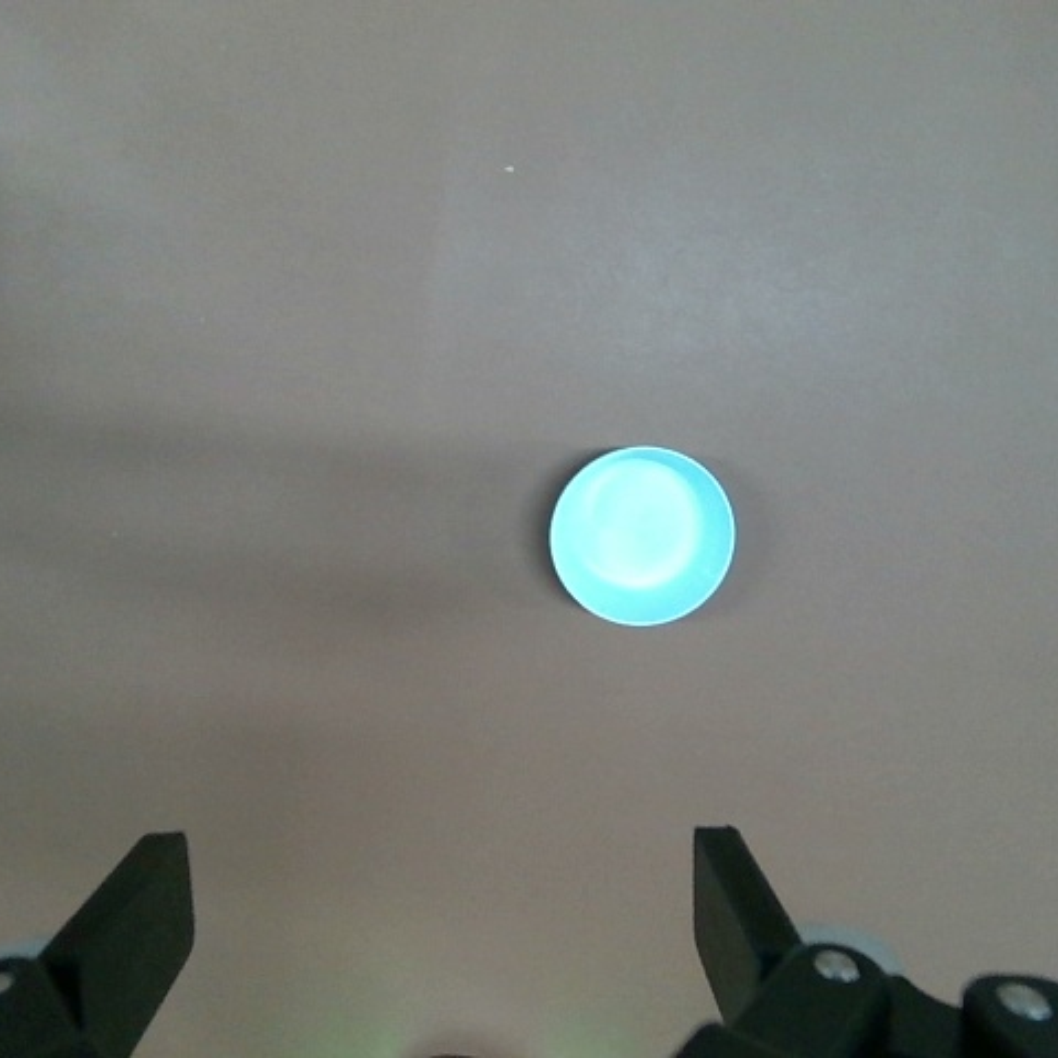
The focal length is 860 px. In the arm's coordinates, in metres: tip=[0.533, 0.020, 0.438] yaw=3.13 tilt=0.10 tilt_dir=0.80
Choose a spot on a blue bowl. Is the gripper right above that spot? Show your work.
Blue bowl: at (642, 519)
Where the gripper would land: (520, 499)
Offset right in the image ≈ 0.083 m
Offset up in the image ≈ -0.012 m
Image right, in the arm's axes = (cos(yaw), sin(yaw)) = (cos(3.13), sin(3.13)) = (-1.000, 0.012)
Image up, in the arm's axes = (-sin(yaw), cos(yaw)) = (-0.012, -1.000)
Move = offset right * image right + offset up * image up = 0.083 * (-1.000, 0.012) + (-0.012) * (-0.012, -1.000) = (-0.083, 0.013) m
Goal = tip + move = (0.533, 0.020) + (-0.083, 0.013) = (0.450, 0.033) m
Length of the move = sqrt((-0.083)^2 + 0.013^2) = 0.084 m
Lined up (within 0.02 m)? 0.084 >= 0.02, so no
